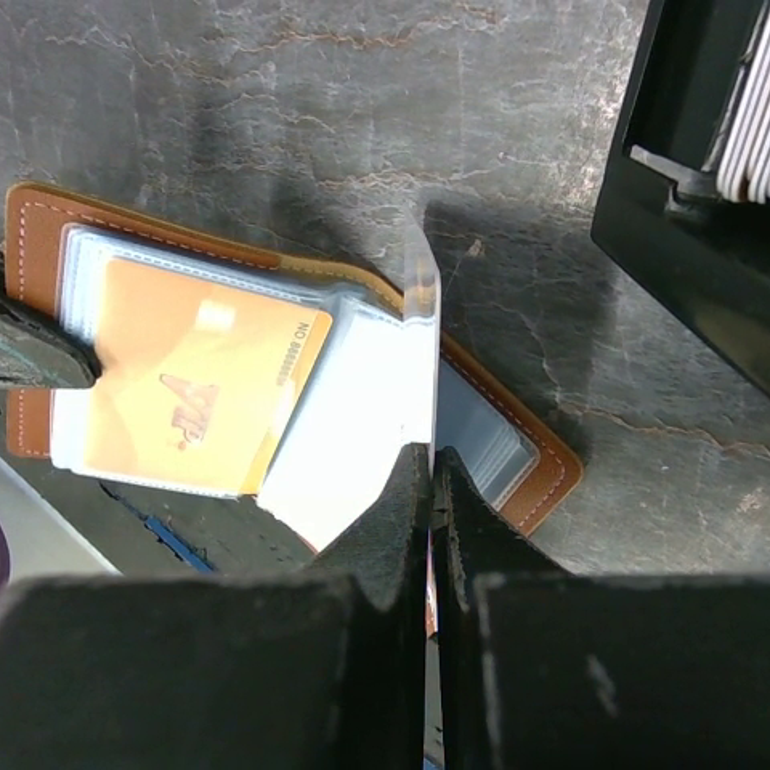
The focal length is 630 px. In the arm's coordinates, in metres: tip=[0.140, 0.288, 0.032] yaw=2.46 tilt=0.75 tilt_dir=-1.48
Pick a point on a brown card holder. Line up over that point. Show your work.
Brown card holder: pixel (42, 209)
Going straight down, the gripper lands at: (479, 425)
Gap right in the image ≈ -0.074 m
Gap up in the image ≈ 0.057 m
Image right, in the arm's axes = (cos(yaw), sin(yaw)) = (cos(2.46), sin(2.46)) = (-0.777, 0.630)
Image up, in the arm's axes = (-sin(yaw), cos(yaw)) = (-0.630, -0.777)
Move = gap right * image right + gap up * image up = -0.074 * (-0.777, 0.630) + 0.057 * (-0.630, -0.777) = (0.022, -0.091) m
Goal = tip + move = (0.140, 0.288) + (0.022, -0.091) = (0.162, 0.197) m
Distance to move = sqrt(0.022^2 + (-0.091)^2) = 0.094 m
Already lined up (within 0.02 m)? 0.094 >= 0.02, so no
